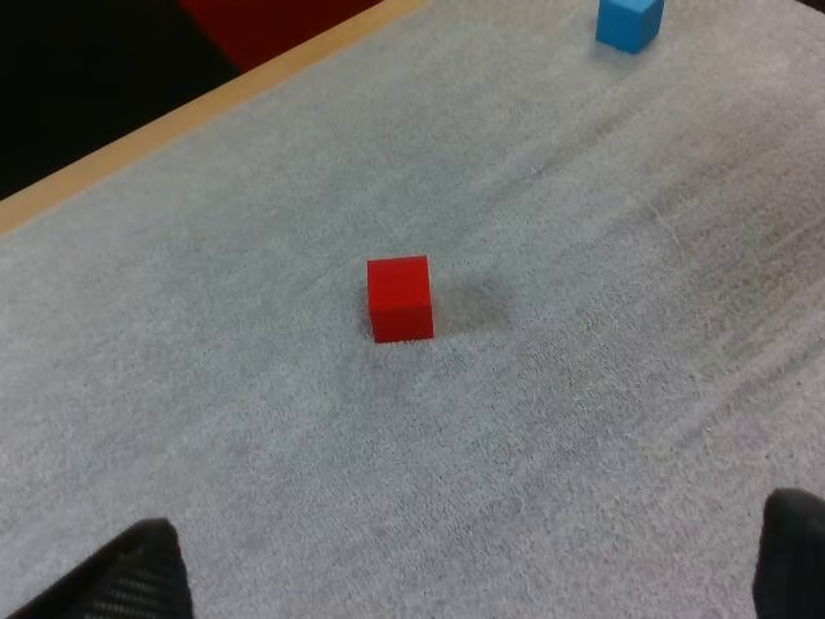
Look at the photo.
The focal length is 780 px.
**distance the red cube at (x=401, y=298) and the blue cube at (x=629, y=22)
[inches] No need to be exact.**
13 inches

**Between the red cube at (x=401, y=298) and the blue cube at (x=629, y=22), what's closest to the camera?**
the red cube

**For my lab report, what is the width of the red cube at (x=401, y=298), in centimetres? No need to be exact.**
4 centimetres

